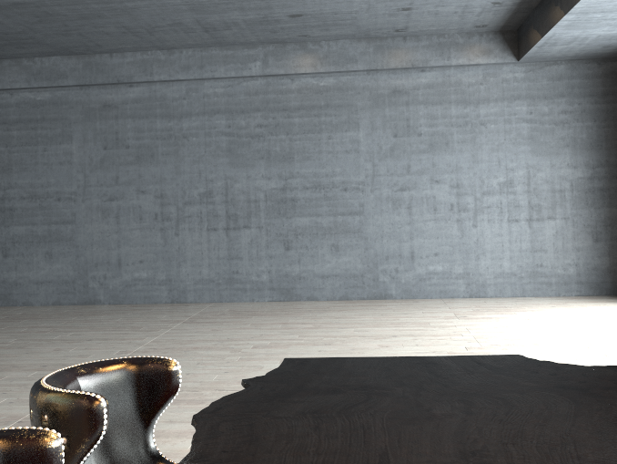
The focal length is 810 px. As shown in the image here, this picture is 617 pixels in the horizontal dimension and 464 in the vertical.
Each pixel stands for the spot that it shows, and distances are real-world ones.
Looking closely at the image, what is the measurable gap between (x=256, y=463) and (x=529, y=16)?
37.7ft

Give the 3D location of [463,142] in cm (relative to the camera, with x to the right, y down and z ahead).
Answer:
(255, -148, 1340)

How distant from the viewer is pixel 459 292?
13.5 meters

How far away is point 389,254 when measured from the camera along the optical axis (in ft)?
44.4

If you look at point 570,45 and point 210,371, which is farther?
point 570,45

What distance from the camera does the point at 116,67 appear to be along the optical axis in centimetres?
1361

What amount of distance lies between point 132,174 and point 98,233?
1.19 meters

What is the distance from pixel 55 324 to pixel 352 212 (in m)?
5.09

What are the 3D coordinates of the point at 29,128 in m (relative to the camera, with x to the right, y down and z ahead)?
(-4.92, -1.82, 13.93)

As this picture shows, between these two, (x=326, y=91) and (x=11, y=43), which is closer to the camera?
(x=11, y=43)

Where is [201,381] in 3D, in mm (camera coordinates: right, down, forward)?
(-962, 1336, 7289)

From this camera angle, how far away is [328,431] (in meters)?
2.10

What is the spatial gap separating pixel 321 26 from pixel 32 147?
219 inches

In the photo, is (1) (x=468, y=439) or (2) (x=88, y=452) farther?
(1) (x=468, y=439)

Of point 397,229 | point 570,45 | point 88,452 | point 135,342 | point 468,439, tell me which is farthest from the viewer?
point 397,229

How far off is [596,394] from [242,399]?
105 cm

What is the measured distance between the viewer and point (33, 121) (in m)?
13.9

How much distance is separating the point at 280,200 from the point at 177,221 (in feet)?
6.00

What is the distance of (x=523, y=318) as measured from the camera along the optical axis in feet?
35.7

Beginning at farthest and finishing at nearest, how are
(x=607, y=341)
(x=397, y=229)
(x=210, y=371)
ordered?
(x=397, y=229) → (x=607, y=341) → (x=210, y=371)

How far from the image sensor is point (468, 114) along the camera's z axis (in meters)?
13.4

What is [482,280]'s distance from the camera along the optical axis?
44.1ft

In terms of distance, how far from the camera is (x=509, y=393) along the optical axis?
2484 mm
